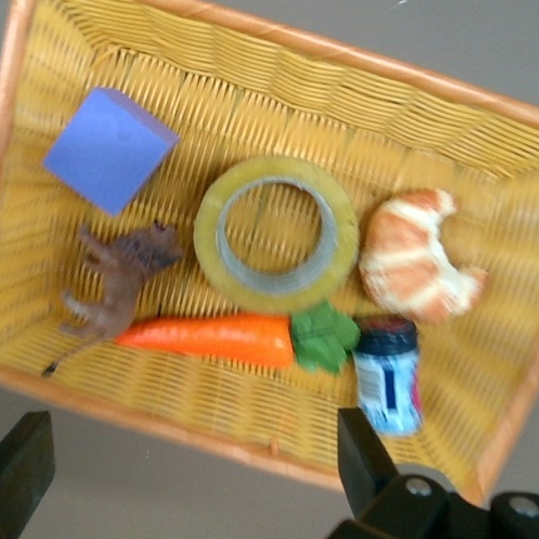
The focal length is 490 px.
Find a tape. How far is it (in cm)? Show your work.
Location: (291, 291)
Opposite edges: (194, 235), (357, 235)
Apparent span = 357 - 194 = 163 px
True span ~ 11.2 cm
Depth = focal length * true span / apparent span = 490 * 11.2 / 163 = 33.7 cm
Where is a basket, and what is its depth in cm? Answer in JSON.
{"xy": [246, 87], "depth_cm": 35.4}
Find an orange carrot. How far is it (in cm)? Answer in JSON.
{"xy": [257, 339], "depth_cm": 36.1}
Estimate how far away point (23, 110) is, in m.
0.32
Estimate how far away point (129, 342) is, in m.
0.38
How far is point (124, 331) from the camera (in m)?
0.37
